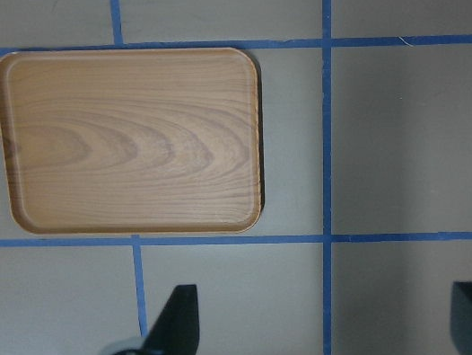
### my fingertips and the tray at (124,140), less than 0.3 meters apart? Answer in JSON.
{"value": false}

